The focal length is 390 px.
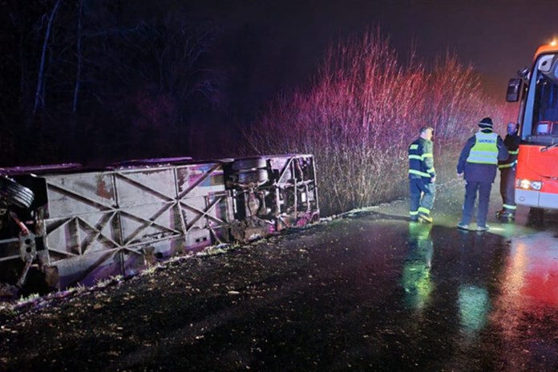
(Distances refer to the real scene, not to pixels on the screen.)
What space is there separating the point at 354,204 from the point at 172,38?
23837 mm

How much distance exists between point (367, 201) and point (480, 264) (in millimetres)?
6222

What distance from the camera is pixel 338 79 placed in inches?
492

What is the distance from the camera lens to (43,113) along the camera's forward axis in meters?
20.0

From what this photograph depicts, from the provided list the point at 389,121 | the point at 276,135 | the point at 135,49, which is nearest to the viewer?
the point at 389,121

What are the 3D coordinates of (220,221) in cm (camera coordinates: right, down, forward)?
(-104, 63, 690)

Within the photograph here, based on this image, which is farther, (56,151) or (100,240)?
(56,151)

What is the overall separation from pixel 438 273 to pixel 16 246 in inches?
205

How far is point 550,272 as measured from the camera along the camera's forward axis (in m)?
4.97

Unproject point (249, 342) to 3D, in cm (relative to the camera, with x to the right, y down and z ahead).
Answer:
(-25, 134, 335)

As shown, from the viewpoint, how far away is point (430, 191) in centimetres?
735

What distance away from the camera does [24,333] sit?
3.53m

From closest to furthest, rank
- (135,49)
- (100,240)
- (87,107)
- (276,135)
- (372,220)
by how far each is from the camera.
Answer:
(100,240), (372,220), (276,135), (87,107), (135,49)

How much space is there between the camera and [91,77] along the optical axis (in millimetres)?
23438

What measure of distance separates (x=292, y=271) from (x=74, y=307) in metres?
2.51

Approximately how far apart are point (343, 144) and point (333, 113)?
1.06m

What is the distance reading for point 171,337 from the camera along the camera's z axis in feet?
11.3

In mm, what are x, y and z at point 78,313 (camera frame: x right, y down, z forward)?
(-2009, 1271, 3920)

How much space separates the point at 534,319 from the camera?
12.3ft

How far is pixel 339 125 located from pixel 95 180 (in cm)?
865

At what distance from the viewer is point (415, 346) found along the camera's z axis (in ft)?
10.7
